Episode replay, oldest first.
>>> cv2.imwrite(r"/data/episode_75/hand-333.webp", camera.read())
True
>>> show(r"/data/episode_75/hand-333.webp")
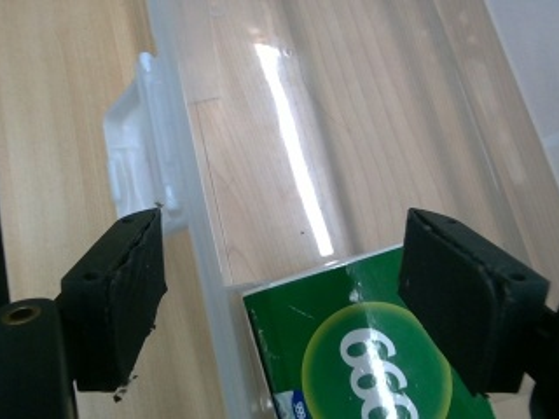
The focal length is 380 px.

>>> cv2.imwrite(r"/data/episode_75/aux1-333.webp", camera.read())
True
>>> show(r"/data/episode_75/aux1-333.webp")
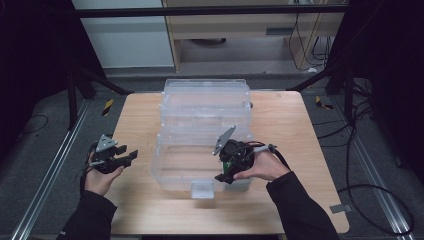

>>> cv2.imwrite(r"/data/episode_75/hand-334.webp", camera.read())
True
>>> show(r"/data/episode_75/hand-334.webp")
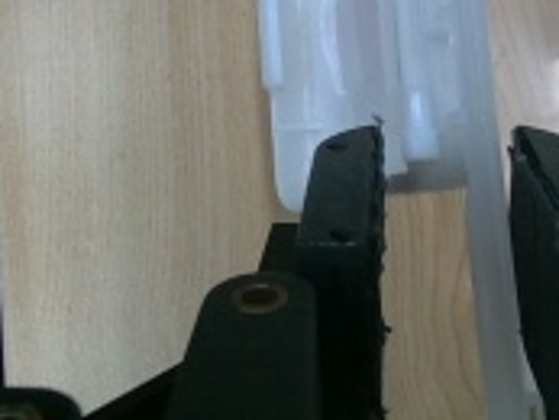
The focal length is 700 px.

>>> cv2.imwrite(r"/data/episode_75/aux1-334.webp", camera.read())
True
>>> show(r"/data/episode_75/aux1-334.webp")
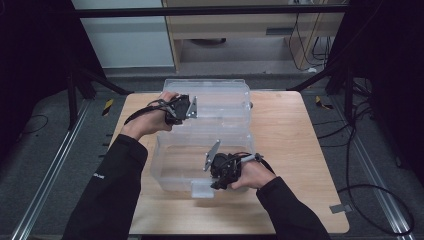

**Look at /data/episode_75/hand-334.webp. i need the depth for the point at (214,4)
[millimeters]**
192

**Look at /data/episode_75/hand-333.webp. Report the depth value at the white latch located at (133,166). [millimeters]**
170

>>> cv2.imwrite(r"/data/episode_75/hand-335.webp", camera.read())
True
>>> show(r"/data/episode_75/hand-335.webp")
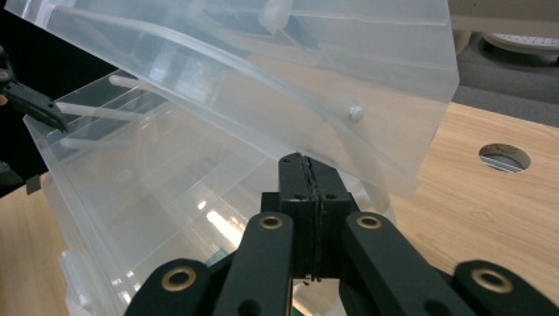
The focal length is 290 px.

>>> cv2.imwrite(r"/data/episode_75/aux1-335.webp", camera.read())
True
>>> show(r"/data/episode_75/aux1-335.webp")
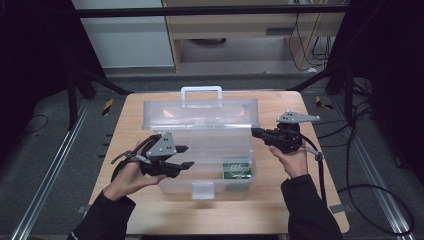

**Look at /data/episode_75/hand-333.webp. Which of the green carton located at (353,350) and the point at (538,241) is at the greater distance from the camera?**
point at (538,241)

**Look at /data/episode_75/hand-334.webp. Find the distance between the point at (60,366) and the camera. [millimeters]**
198

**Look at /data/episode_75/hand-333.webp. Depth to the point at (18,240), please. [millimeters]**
211

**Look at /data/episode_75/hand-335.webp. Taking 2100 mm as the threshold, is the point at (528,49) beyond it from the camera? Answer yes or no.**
No.

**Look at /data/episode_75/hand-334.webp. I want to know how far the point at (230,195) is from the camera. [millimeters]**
191

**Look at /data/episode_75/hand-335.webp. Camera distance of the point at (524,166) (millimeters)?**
330

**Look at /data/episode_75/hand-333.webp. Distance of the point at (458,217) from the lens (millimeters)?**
240

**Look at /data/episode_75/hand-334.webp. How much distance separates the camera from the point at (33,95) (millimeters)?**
201

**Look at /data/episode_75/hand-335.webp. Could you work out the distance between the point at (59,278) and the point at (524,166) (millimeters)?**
552

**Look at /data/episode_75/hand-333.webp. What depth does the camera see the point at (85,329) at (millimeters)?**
64

